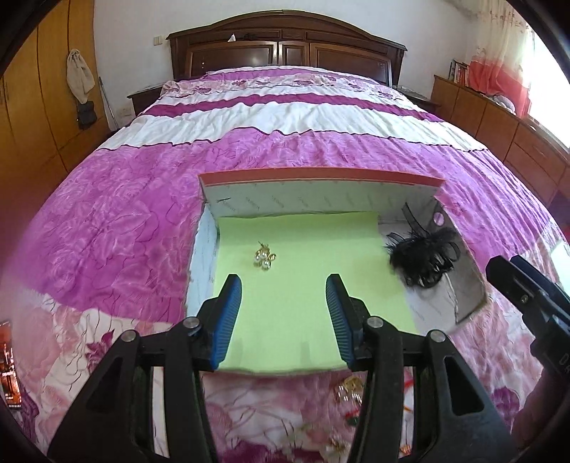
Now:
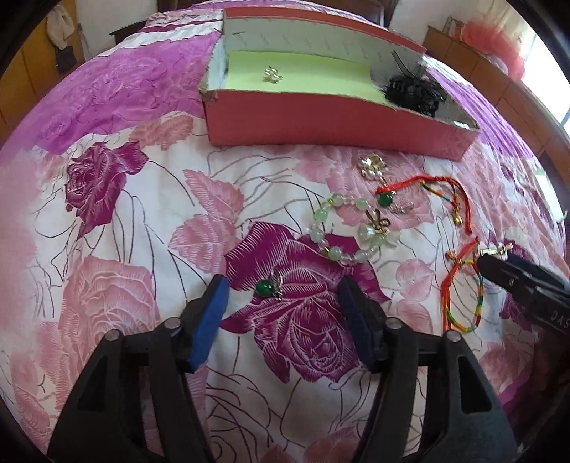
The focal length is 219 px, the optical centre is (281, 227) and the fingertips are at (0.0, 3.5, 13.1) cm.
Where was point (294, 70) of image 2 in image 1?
[289, 241]
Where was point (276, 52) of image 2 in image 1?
[268, 216]
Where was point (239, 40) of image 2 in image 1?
[226, 207]
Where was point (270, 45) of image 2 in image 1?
[261, 209]
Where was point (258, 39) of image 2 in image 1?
[246, 204]
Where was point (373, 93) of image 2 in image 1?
[377, 258]
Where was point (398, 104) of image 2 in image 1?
[403, 271]
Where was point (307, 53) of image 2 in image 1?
[305, 213]
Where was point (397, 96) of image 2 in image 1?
[404, 262]
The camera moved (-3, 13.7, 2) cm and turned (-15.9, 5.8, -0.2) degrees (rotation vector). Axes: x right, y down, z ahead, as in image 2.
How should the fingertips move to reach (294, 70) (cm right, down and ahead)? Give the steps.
Same point in image 1: (289, 241)
Lens distortion: too large to triangulate
Estimated depth ≈ 21.7 cm
Right of the camera ≈ 1.6 cm
Down from the camera ≈ -19.1 cm
Offset = (right, down, depth) − fingertips = (1.6, -19.1, 21.7) − (0.0, 3.5, 13.1) = (1.6, -22.6, 8.6) cm
Is that point where the fingertips would close? no
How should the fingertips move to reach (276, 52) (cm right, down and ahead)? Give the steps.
Same point in image 1: (268, 216)
Lens distortion: too large to triangulate
Estimated depth ≈ 20.6 cm
Right of the camera ≈ -0.6 cm
Down from the camera ≈ -21.5 cm
Offset = (right, down, depth) − fingertips = (-0.6, -21.5, 20.6) − (0.0, 3.5, 13.1) = (-0.6, -25.0, 7.5) cm
Is that point where the fingertips would close? no
